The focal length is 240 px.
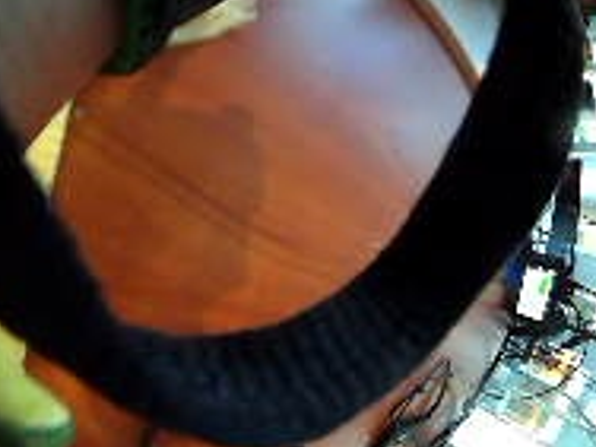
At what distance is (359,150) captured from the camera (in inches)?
5.96

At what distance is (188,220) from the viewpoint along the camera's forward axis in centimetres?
10.5

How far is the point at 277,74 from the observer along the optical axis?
0.117 meters

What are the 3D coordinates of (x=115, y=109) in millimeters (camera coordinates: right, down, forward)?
(-79, -52, 82)

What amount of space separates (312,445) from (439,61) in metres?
0.408

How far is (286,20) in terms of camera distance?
0.115m

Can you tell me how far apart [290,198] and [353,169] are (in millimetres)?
49

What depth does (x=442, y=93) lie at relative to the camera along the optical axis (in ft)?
0.639

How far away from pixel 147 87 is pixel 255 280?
0.361 ft

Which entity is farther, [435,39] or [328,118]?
[435,39]

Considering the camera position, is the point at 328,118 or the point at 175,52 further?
the point at 328,118

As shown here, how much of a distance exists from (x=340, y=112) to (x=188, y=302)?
5.48 inches

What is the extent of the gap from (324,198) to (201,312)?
0.309ft

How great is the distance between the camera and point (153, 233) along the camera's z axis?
0.098 meters

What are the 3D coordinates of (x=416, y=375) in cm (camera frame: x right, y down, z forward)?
(15.3, 19.0, 24.9)

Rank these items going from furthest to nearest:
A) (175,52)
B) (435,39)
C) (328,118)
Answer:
(435,39) > (328,118) > (175,52)

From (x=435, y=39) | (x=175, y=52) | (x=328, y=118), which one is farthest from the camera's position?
(x=435, y=39)

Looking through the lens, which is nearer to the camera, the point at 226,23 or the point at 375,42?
the point at 226,23

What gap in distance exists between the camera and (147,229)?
0.315 feet

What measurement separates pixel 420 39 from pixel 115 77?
0.793 feet

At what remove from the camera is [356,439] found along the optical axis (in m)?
0.220

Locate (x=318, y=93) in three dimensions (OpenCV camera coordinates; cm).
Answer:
(1.3, -7.7, 13.1)

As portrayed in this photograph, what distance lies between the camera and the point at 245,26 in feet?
0.346
